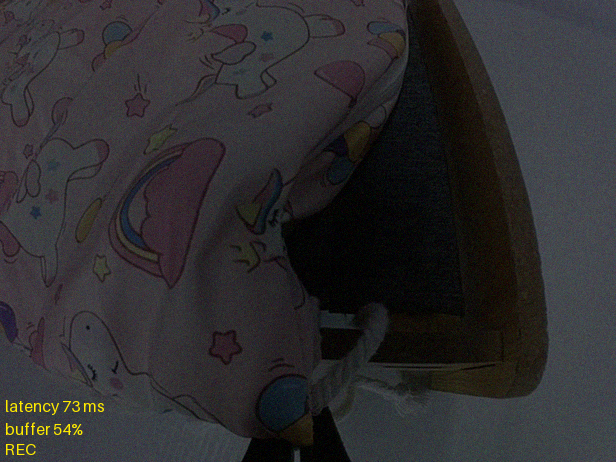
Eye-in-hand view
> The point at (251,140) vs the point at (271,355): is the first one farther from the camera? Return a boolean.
true
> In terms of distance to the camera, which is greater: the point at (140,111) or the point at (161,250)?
The point at (140,111), I'd say.
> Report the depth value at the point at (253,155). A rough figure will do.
9 cm or so.
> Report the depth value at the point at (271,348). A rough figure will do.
Somewhere near 7 cm.
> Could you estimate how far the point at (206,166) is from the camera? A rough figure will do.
I'd say 9 cm.
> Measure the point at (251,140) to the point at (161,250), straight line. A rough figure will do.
Just about 4 cm.
